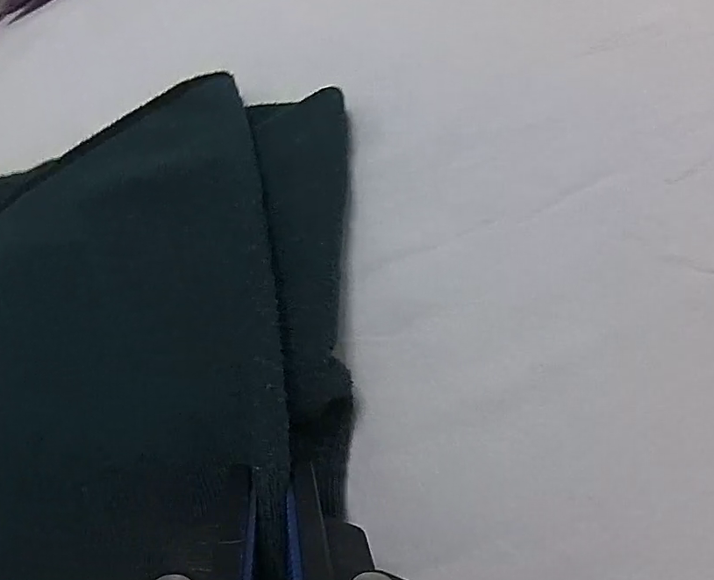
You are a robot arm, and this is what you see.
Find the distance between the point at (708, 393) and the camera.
12.5 centimeters

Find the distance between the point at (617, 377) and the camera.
13.5 centimeters

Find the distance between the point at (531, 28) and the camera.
24.4 centimeters

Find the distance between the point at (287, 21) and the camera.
30.9 centimeters

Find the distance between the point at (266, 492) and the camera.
12.2 centimeters

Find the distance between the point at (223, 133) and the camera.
20.7 centimeters

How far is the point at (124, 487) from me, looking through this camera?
13.4 centimeters

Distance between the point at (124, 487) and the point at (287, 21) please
28.5 centimeters

